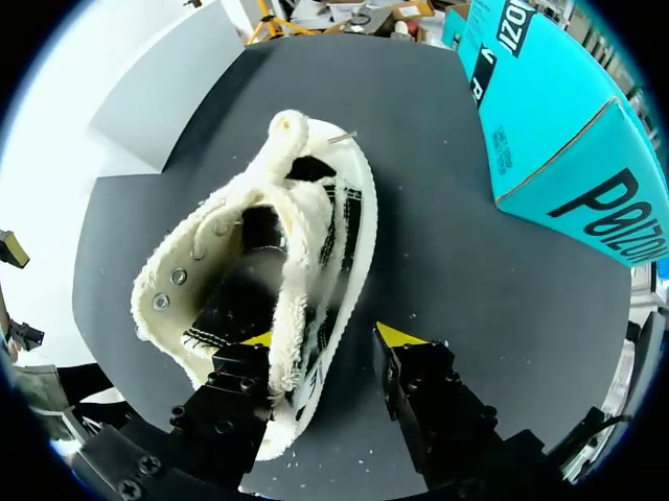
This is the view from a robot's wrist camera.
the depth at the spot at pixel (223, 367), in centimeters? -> Somewhere near 6.6 centimeters.
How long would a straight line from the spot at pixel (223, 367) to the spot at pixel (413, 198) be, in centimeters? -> Estimated: 17.0 centimeters.
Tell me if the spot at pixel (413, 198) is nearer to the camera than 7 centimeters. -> No
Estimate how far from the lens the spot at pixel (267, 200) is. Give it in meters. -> Roughly 0.093 meters.
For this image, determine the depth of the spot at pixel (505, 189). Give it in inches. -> It's roughly 5.4 inches from the lens.
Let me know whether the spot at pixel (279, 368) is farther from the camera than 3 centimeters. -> Yes
